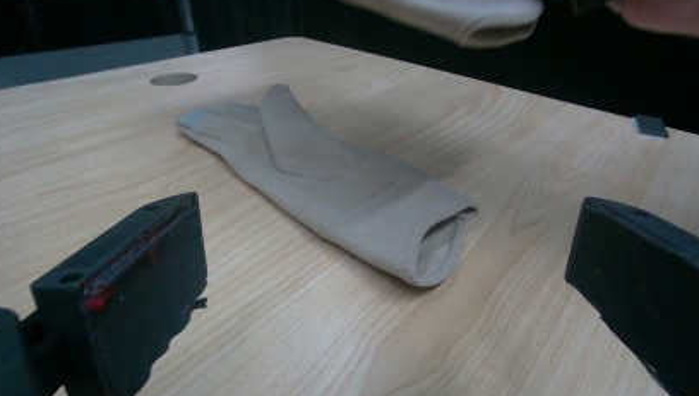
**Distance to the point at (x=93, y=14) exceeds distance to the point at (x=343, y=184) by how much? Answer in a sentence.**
The depth gap between the point at (x=343, y=184) and the farther point at (x=93, y=14) is 47.3 inches.

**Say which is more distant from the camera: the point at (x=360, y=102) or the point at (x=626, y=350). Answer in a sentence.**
Of the point at (x=360, y=102) and the point at (x=626, y=350), the more remote from the camera is the point at (x=360, y=102).

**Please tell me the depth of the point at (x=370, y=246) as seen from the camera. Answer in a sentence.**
The photo places the point at (x=370, y=246) at a depth of 7.3 inches.

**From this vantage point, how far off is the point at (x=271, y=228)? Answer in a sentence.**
By my estimate, the point at (x=271, y=228) is 8.1 inches from the camera.

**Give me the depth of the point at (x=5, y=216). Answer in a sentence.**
The point at (x=5, y=216) has a depth from the camera of 8.2 inches.

